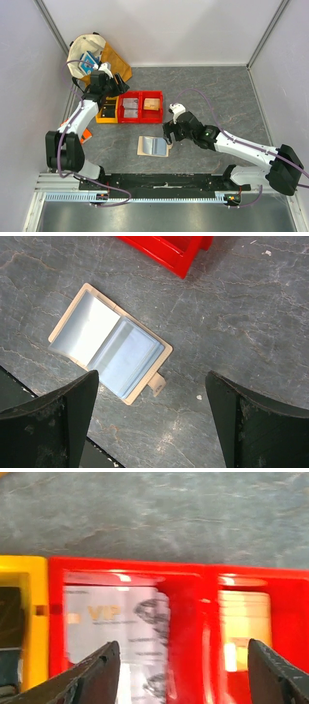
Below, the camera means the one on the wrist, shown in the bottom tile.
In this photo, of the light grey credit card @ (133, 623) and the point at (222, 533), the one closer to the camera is the light grey credit card @ (133, 623).
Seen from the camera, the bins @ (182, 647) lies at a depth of 11 in.
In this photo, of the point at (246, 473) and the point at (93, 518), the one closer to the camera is the point at (93, 518).
